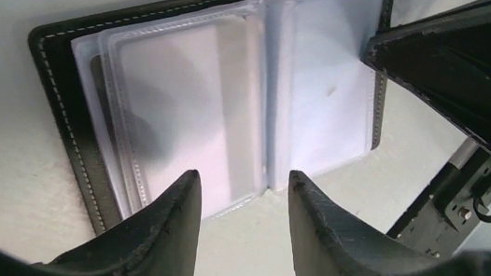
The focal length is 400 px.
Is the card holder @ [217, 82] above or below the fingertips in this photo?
above

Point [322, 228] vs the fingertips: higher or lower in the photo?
lower

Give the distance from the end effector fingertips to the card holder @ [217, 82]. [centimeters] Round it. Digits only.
4

